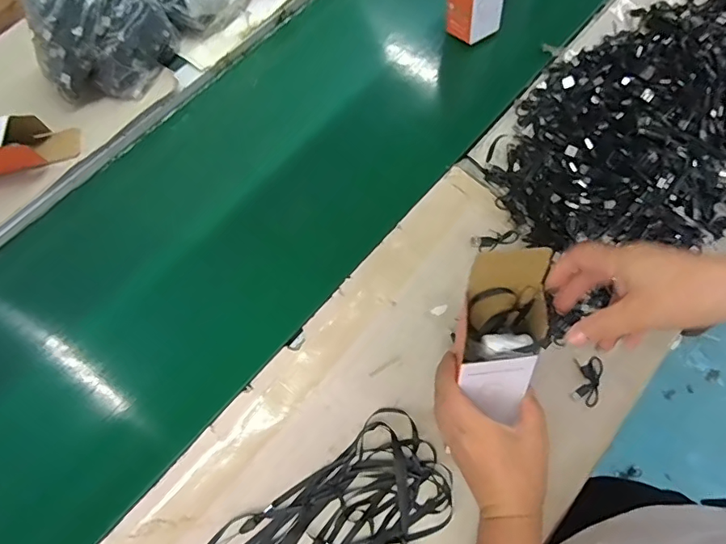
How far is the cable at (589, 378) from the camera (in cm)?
56.7
